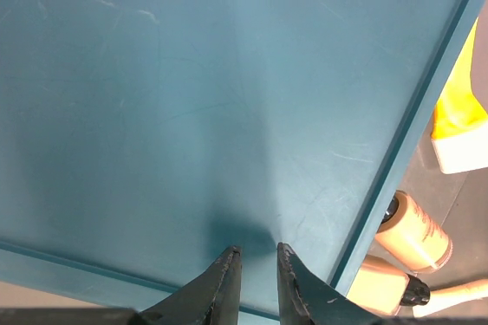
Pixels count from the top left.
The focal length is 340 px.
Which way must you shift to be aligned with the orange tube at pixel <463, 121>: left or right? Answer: Right
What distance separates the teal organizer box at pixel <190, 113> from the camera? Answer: 0.135m
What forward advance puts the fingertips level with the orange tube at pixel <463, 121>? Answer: 0.098m
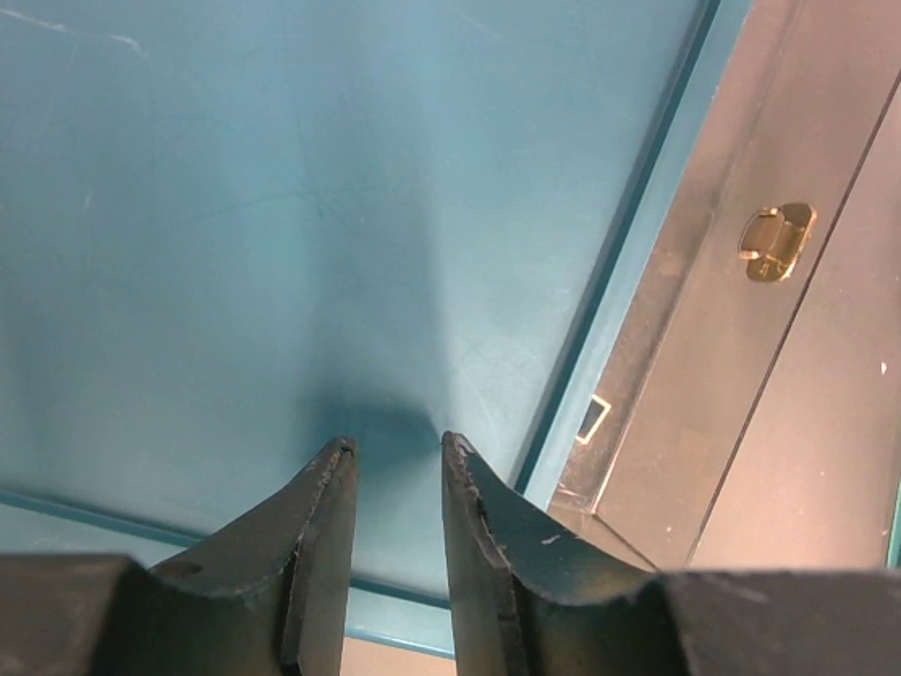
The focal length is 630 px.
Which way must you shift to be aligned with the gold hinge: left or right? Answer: Right
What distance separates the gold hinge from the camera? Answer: 0.287m
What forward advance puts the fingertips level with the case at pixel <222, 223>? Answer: 0.029m
